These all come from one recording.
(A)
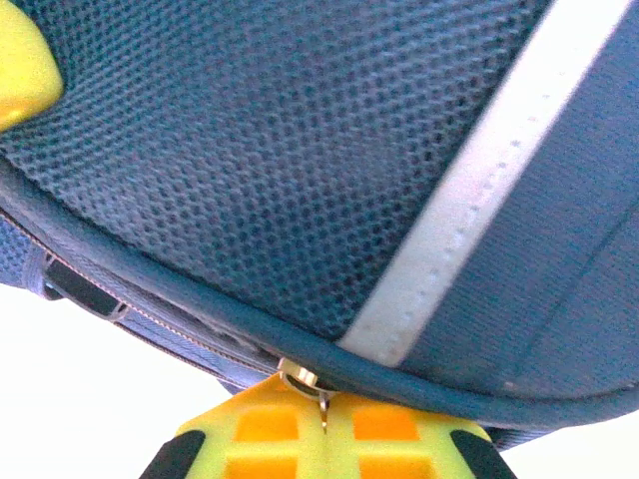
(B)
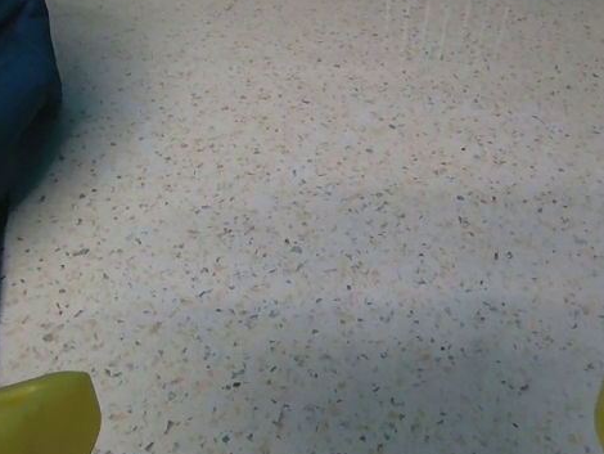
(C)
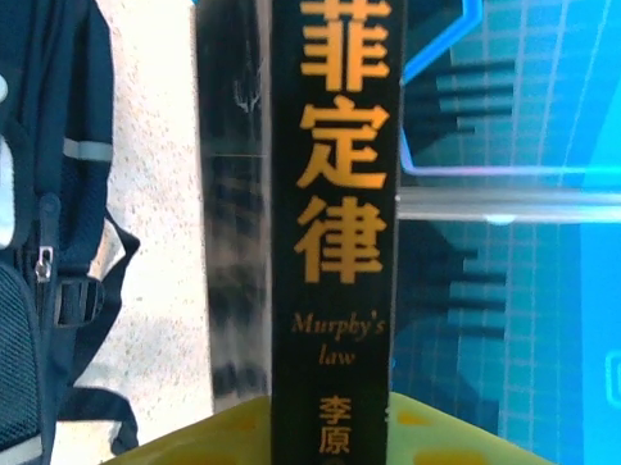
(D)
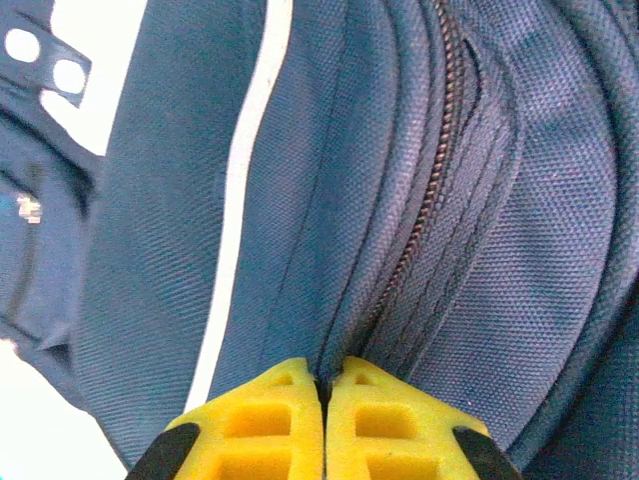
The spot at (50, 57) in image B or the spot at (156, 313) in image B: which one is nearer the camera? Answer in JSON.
{"estimate": "spot at (156, 313) in image B"}
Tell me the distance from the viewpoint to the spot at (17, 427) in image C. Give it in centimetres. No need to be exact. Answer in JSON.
{"estimate_cm": 23}
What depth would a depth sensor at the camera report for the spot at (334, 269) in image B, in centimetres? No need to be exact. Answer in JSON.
{"estimate_cm": 23}
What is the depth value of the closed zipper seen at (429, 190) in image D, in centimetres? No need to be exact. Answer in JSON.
{"estimate_cm": 9}
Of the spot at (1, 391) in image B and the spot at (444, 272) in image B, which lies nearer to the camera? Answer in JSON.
{"estimate": "spot at (1, 391) in image B"}
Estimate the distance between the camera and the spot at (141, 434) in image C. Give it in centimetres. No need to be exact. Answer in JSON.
{"estimate_cm": 43}
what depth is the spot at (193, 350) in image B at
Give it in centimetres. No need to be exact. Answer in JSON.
{"estimate_cm": 21}
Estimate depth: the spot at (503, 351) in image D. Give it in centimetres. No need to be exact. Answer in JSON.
{"estimate_cm": 10}
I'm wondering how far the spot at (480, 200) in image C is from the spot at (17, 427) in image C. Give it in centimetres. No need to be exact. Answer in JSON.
{"estimate_cm": 73}
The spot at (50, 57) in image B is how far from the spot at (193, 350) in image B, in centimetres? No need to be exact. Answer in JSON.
{"estimate_cm": 16}
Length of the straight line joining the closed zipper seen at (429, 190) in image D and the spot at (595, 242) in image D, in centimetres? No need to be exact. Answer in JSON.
{"estimate_cm": 4}
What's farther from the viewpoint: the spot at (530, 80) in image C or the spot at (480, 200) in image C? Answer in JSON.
{"estimate": "spot at (480, 200) in image C"}
